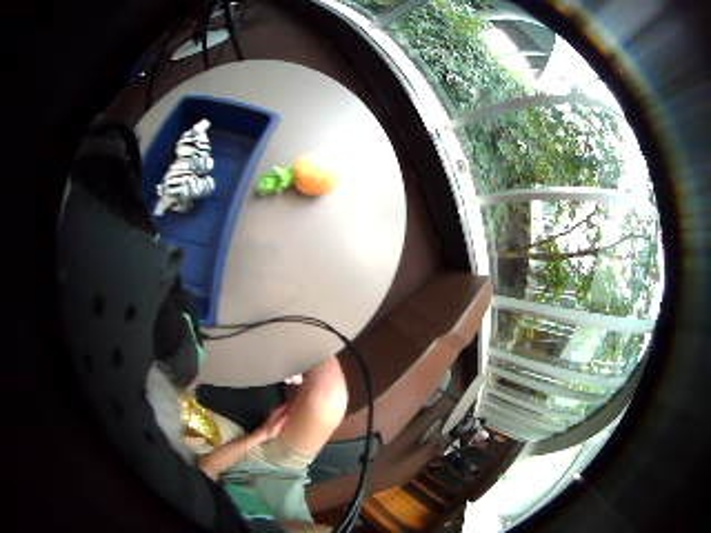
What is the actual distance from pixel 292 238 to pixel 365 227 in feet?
0.65

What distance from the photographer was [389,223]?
50.3 cm

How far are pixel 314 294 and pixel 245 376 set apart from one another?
26.3 centimetres

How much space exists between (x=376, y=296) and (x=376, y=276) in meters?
0.06

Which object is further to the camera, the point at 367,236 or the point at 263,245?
the point at 367,236

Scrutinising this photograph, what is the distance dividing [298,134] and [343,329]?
0.52m

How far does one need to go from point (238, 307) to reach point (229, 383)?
19.6 cm

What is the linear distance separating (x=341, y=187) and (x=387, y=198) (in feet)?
0.51

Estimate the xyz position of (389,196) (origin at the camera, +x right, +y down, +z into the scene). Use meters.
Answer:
(0.091, -0.190, 0.507)

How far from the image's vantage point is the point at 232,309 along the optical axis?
284mm

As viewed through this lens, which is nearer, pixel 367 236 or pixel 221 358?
pixel 221 358

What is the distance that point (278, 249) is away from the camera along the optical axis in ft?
1.13

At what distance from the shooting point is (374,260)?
466 mm

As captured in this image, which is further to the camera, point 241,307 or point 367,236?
point 367,236

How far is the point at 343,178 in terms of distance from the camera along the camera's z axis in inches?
16.80

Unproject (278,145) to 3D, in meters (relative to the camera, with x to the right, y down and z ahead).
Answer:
(-0.198, -0.270, 0.332)

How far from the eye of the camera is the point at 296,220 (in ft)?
1.20

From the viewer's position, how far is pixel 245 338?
0.959ft

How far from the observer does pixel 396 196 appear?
0.52 meters

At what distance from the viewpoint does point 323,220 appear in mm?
397

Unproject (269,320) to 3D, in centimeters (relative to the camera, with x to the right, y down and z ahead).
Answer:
(-18.8, 13.3, 30.7)
